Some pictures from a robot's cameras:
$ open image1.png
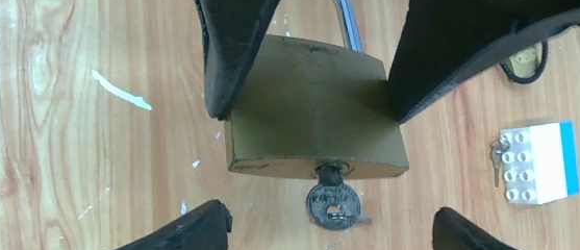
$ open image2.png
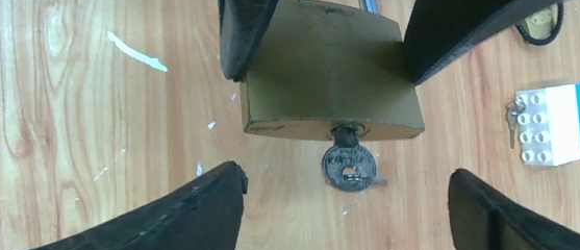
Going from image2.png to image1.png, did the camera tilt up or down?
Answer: Up.
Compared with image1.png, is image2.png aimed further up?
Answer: No.
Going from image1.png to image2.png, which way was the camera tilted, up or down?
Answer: Down.
